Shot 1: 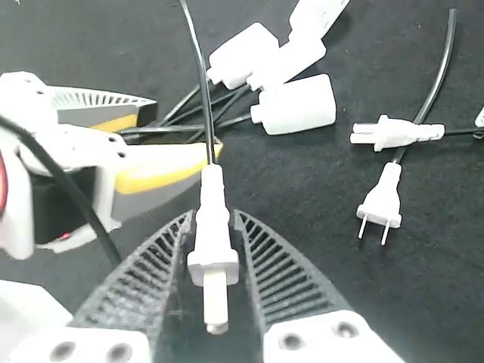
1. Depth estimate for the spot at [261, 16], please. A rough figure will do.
The camera is 0.30 meters from the spot at [261, 16].
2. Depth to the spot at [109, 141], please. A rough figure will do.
0.14 meters.
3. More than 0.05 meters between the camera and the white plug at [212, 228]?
Yes
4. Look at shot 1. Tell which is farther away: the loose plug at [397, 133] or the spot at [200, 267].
The loose plug at [397, 133] is further.
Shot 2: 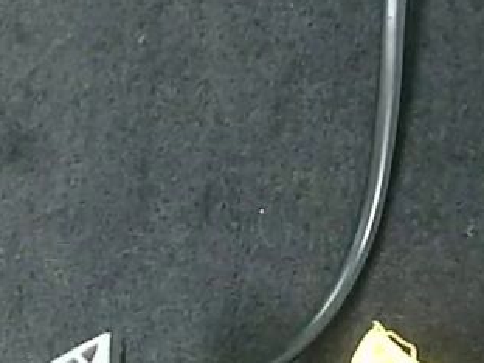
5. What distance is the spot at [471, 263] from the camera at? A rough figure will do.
It's roughly 0.15 meters from the lens.
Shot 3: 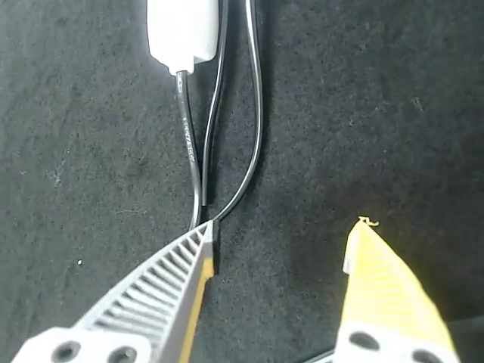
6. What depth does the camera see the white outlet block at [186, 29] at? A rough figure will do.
It's roughly 0.15 meters from the lens.
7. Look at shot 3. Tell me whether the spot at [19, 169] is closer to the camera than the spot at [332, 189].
No
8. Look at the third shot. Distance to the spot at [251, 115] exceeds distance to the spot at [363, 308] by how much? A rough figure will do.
Looks like 0.07 meters.
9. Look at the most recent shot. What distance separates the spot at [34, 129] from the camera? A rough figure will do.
Approximately 0.21 meters.
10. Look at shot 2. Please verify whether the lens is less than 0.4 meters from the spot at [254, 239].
Yes
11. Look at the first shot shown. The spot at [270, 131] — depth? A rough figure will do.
The depth is 0.24 meters.
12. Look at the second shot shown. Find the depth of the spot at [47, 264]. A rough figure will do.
Somewhere near 0.16 meters.
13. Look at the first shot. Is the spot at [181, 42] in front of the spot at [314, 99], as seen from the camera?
No
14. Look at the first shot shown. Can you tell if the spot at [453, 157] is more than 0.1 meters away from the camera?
Yes
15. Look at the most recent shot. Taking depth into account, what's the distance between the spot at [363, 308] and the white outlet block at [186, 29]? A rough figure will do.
The distance is about 0.13 meters.
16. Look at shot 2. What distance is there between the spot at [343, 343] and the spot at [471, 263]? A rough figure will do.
I'd say 0.03 meters.
